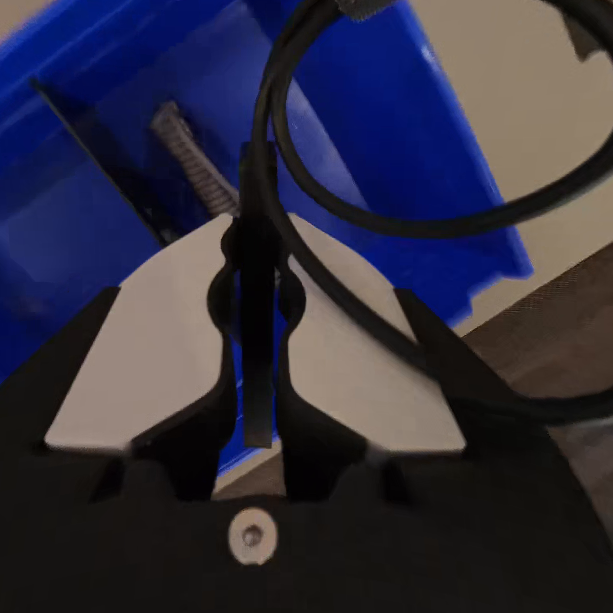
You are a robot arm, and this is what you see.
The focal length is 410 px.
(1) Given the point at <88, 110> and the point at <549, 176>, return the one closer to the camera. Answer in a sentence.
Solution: Comparing the point at <88, 110> with the point at <549, 176>, the nearer to the camera is the point at <88, 110>.
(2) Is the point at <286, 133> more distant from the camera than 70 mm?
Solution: Yes
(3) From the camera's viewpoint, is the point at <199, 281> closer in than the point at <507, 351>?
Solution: Yes
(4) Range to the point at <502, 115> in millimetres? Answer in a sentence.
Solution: The depth at the point at <502, 115> is 286 mm.
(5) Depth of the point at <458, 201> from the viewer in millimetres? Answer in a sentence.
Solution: The photo places the point at <458, 201> at a depth of 221 mm.
